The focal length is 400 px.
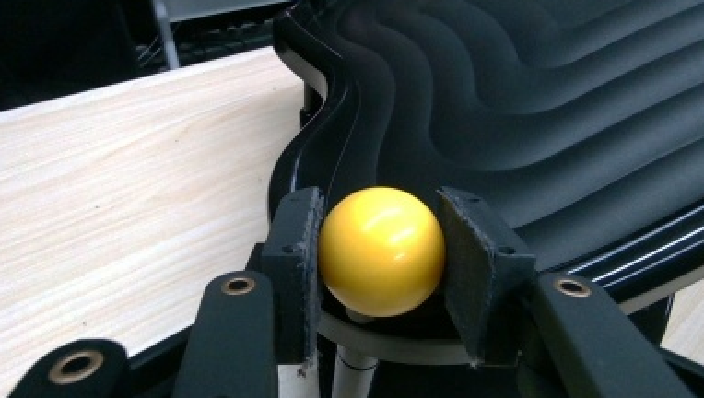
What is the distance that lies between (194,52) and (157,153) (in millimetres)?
1819

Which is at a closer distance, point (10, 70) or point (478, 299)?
point (478, 299)

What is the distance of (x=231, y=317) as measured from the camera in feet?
0.198

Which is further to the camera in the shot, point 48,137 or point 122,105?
point 122,105

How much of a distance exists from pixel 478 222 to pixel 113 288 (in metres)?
0.229

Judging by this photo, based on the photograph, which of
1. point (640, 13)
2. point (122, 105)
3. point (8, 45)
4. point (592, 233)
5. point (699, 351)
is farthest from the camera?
point (8, 45)

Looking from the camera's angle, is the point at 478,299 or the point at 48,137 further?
the point at 48,137

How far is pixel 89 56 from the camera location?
129.1cm

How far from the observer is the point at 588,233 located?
0.391 feet

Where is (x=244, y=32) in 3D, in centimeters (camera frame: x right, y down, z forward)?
(-55.4, -85.7, 202.9)

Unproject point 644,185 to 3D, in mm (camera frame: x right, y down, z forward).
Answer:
(93, -4, 128)

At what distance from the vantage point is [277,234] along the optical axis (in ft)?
0.261

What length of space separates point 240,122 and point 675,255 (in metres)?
0.323

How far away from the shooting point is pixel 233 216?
0.913 ft

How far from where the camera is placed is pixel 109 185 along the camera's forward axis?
11.48 inches

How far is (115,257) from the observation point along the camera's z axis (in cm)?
24.8

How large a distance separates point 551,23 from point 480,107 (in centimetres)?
6.4

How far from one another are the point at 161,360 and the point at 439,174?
0.107 meters

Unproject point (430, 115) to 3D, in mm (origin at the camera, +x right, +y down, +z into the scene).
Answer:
(33, -36, 170)

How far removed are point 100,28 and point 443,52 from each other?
1.405 m

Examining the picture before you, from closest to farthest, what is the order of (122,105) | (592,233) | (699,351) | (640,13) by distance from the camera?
1. (592,233)
2. (640,13)
3. (699,351)
4. (122,105)

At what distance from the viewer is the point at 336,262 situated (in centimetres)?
8.9

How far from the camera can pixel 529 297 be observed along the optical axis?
7.1 cm
